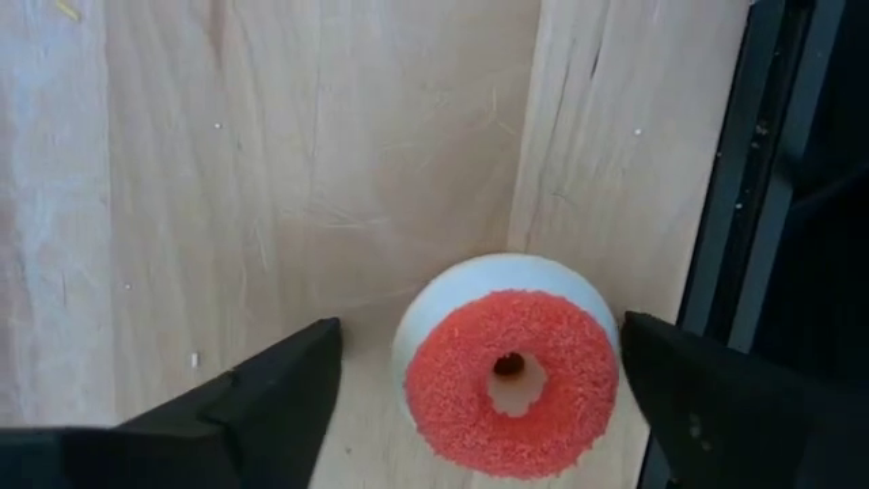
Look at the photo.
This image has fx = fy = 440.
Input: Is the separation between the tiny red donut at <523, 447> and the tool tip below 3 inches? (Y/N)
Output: Y
